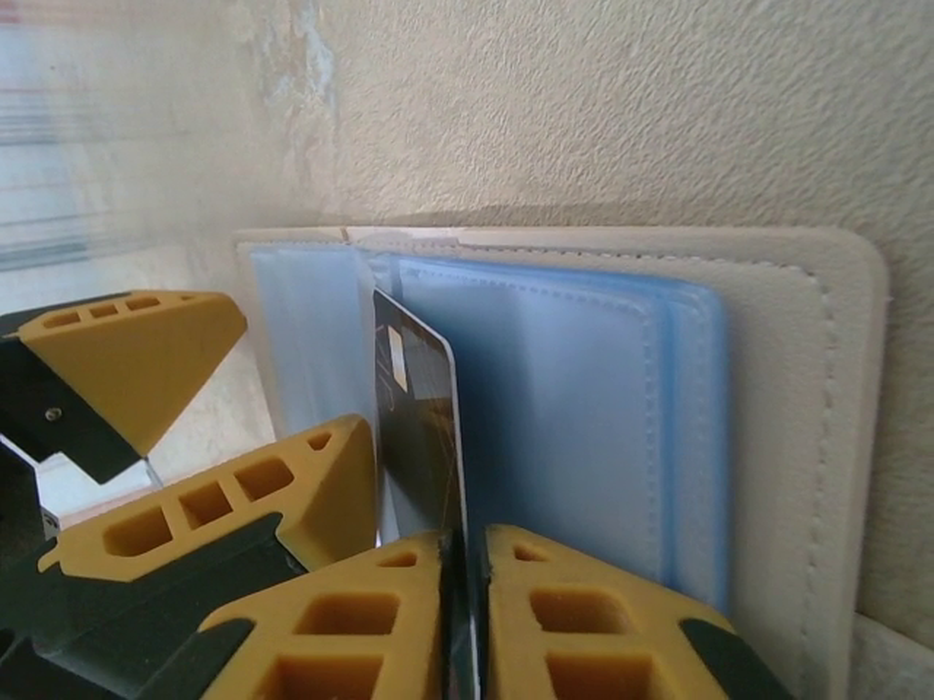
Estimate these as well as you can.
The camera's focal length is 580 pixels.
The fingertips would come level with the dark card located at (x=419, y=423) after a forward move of 0.8 inches.
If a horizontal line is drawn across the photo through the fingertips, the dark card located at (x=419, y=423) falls above it.
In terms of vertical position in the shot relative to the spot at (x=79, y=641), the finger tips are further up.
